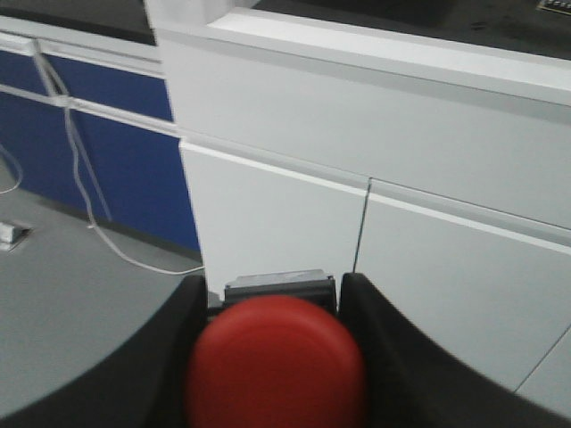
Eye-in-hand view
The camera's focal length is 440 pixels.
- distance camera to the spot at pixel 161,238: 132.6 cm.
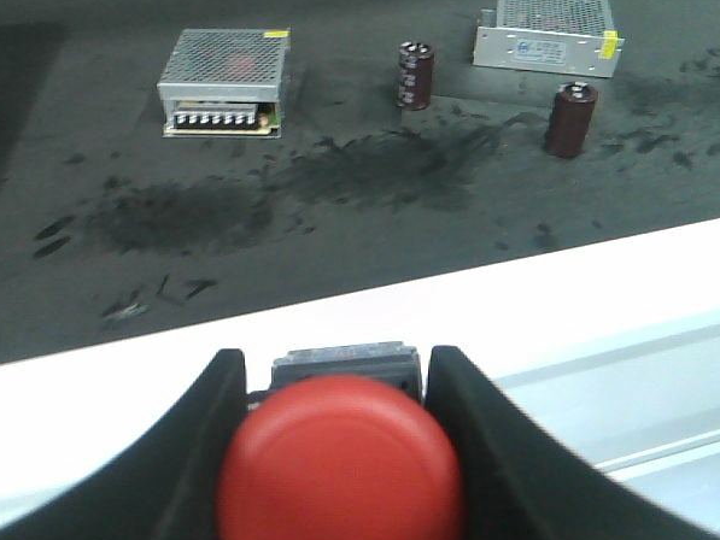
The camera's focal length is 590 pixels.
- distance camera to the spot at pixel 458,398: 9.8 cm.
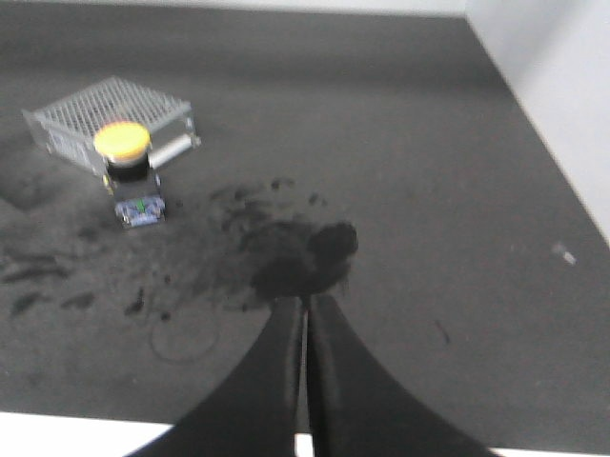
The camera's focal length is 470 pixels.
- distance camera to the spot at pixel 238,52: 66.7 cm.
